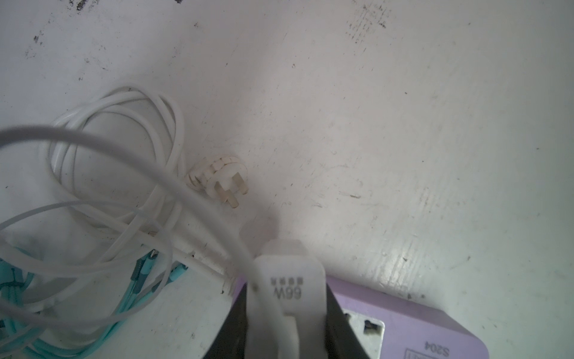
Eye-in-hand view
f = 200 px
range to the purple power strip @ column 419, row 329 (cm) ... 12
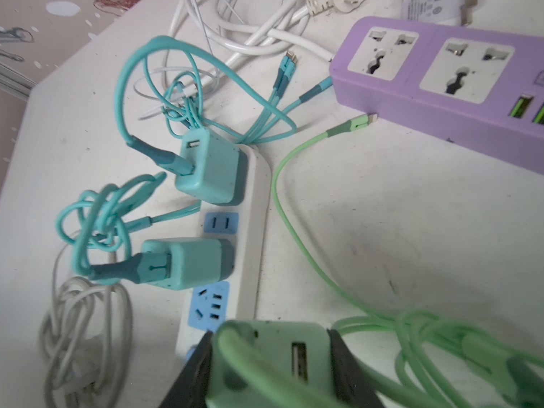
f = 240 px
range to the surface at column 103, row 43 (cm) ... 46
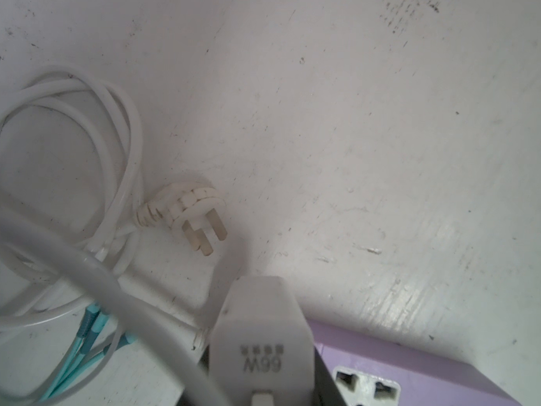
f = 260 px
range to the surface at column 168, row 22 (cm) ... 18
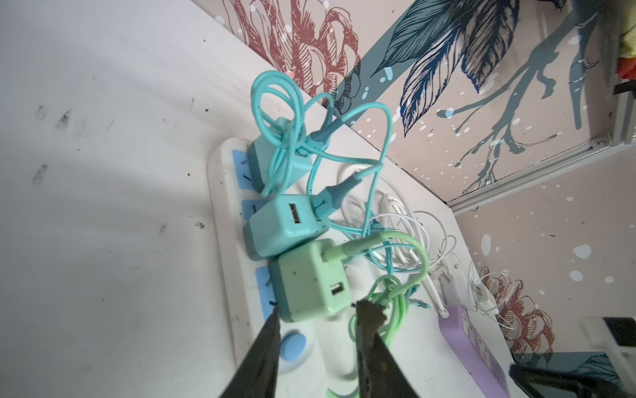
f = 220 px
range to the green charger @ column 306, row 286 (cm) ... 13
